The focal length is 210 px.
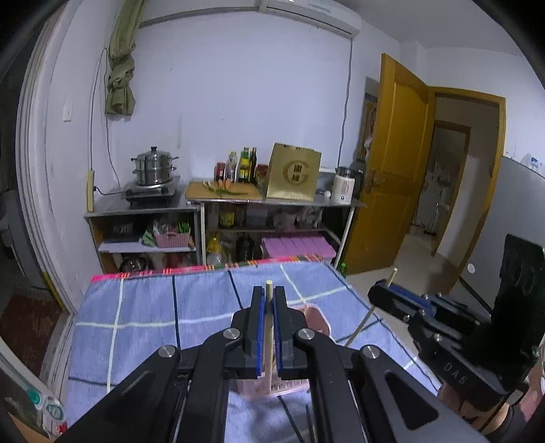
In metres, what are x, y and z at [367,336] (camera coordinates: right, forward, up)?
(0.240, 0.435, -0.242)

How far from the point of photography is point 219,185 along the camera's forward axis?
4.098ft

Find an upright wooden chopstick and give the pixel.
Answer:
(268, 285)

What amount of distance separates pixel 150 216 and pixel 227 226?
1.901 ft

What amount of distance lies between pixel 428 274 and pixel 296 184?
2077 mm

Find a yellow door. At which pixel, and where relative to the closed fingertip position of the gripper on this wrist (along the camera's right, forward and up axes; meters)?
(395, 177), offset (1.043, 1.335, 0.540)

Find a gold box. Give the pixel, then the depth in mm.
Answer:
(295,172), 1159 mm

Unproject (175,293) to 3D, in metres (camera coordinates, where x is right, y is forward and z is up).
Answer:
(-0.246, 0.490, -0.144)

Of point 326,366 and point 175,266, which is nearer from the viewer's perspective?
point 326,366

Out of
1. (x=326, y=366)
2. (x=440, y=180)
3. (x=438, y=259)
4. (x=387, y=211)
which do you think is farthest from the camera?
(x=440, y=180)

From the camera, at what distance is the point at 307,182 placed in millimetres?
1215

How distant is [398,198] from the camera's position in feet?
5.223

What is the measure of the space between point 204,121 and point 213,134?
0.120m

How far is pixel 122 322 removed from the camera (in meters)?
0.371

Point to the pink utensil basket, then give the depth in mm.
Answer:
(316,316), 336 mm

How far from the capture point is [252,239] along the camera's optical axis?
1701mm

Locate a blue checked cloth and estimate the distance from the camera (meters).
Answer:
(153, 307), 0.437 meters

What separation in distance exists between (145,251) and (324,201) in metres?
1.183

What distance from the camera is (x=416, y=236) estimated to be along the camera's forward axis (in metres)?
2.979

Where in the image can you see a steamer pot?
(155, 169)

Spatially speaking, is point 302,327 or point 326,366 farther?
point 302,327

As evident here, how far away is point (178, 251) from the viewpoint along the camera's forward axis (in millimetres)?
1282

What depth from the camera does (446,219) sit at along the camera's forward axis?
7.392ft
